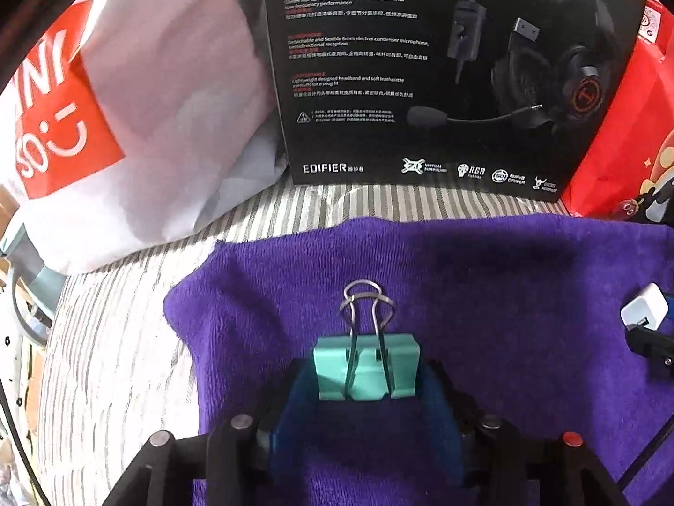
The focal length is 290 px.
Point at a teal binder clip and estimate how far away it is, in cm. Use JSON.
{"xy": [361, 368], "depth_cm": 11.0}
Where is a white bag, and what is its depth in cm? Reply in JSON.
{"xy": [148, 123], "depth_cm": 7.9}
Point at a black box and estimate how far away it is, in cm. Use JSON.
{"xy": [476, 78], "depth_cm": 11.5}
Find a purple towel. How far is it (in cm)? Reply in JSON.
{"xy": [517, 303], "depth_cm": 14.1}
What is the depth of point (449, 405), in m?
0.083
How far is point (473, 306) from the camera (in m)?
0.140
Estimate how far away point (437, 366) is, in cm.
10.9
